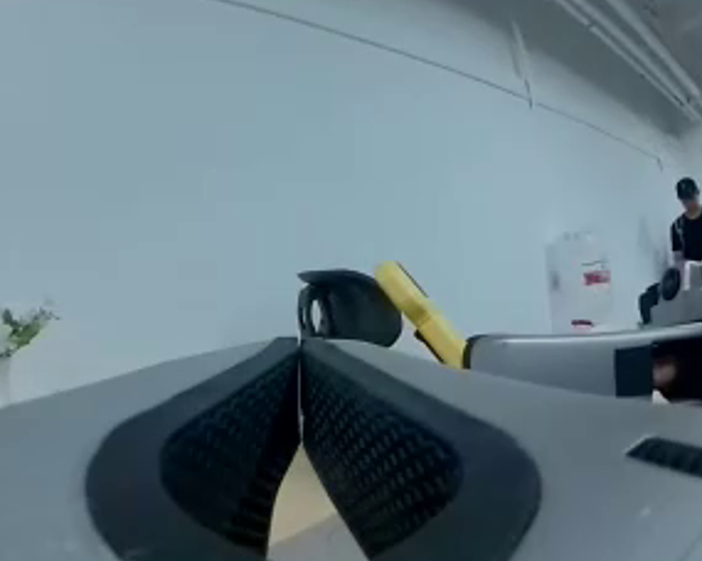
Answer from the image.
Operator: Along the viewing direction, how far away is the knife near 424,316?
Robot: 7.4in.
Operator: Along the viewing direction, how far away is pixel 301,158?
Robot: 46.9in.
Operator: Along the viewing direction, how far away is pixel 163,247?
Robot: 38.0in.
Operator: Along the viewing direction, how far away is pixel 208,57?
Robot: 40.1in.
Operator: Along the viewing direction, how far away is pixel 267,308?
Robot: 44.2in.
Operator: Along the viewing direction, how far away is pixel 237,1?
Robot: 42.0in.
